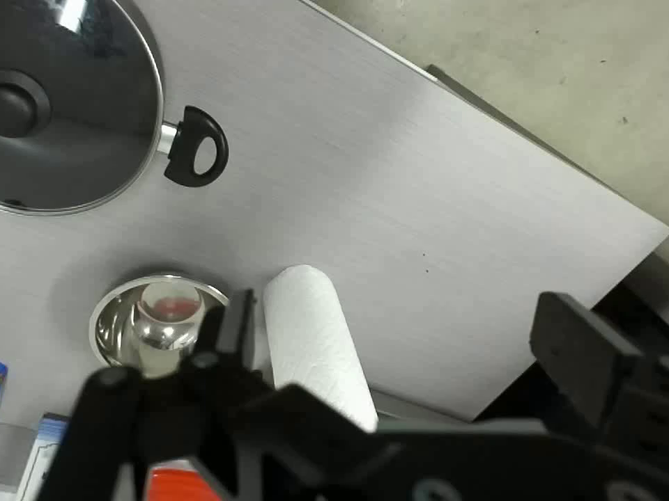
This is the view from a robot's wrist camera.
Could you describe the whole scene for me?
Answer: A grey, metallic-looking table is seen from above, with a lidded black-handled pan at the upper left and a shiny metal bowl below it. A white roll lies near the bottom middle, and a few partly hidden items sit in the lower left corner. Dark, blurry gripper parts cross the bottom, and a pale floor shows beyond the table's edge at the upper right.
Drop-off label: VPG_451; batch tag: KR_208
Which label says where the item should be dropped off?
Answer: VPG_451
Depth reading at pixel (566, 110)? [millimeters] Tell me briefly.
Answer: That's 1253 mm.
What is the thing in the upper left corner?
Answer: A pan with a glass lid
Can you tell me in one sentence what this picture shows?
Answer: A view from above of a brushed grey tabletop with a lidded pan, a shiny metal bowl and a white roll on it, partly blocked by dark gripper parts.
